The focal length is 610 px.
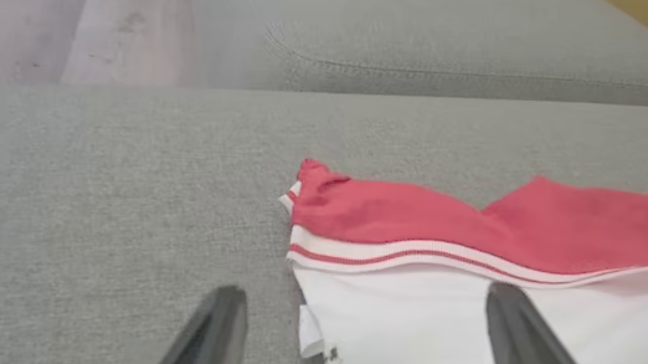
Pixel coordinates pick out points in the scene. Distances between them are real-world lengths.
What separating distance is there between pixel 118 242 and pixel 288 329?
0.077m

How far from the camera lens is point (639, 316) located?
0.609ft

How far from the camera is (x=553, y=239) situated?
0.239 meters

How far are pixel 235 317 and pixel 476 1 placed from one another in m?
0.659

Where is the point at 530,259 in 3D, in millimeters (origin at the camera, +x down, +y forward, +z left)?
(30, 228, -80)

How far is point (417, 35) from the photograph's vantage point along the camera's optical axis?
1.987 feet

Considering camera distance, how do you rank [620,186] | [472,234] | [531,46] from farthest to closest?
[531,46] > [620,186] > [472,234]

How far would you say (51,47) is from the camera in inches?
51.85

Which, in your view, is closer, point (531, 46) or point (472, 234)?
point (472, 234)

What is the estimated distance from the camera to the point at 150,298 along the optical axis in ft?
0.694

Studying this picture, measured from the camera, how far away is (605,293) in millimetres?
206

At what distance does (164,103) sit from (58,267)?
15.8 cm

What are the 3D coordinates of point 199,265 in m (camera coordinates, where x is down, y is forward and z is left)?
(0.032, 0.230, 0.047)

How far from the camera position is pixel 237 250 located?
23.8 cm

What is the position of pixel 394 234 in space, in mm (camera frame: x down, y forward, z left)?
(20, 234, -28)

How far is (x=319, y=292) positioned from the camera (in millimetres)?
206

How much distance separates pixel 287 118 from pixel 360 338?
192mm

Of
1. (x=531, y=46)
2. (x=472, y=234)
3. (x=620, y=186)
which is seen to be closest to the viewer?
(x=472, y=234)

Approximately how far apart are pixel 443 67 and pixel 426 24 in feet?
0.205

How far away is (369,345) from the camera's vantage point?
0.183 m

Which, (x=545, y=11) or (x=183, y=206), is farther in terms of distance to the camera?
(x=545, y=11)

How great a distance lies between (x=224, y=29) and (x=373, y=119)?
1.391 feet

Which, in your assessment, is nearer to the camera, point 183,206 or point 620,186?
point 183,206
